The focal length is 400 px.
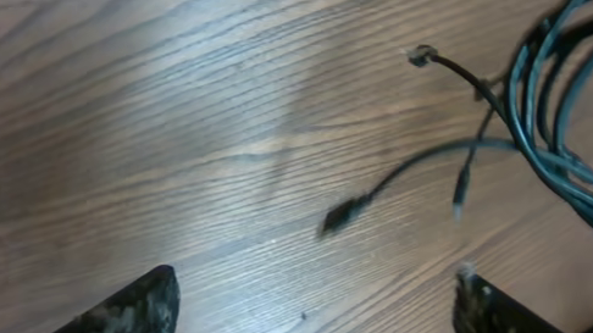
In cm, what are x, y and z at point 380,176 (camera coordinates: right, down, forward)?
(7.5, 0.9, 35.1)

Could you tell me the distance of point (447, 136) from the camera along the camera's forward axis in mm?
367

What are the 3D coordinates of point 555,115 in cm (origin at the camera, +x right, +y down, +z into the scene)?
(28.1, -5.5, 40.8)

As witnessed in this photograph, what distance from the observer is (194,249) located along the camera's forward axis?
1.020ft

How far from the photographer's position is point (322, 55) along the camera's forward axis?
12.22 inches

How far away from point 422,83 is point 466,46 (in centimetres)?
5.8

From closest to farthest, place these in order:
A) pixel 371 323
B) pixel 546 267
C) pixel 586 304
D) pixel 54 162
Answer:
pixel 54 162 → pixel 371 323 → pixel 546 267 → pixel 586 304

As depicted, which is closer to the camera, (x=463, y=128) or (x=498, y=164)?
(x=463, y=128)

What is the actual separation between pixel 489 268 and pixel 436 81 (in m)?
0.219

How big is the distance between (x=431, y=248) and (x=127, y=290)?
1.166 ft

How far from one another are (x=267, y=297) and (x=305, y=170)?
0.368 feet

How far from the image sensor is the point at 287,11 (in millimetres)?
294

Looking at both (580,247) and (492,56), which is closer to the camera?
(492,56)

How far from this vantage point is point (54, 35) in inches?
9.93

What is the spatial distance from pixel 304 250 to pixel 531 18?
12.40 inches

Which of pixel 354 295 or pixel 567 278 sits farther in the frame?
pixel 567 278

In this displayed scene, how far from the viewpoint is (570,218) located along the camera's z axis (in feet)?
1.479

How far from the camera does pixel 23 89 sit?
25.3cm

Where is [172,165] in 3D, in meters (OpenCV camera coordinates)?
(-0.089, -0.001, 0.292)

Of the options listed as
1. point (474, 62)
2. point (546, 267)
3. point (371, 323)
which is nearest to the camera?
point (474, 62)

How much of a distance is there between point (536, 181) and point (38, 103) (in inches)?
18.07

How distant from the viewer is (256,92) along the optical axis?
300mm

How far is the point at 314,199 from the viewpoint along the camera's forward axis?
0.335 metres
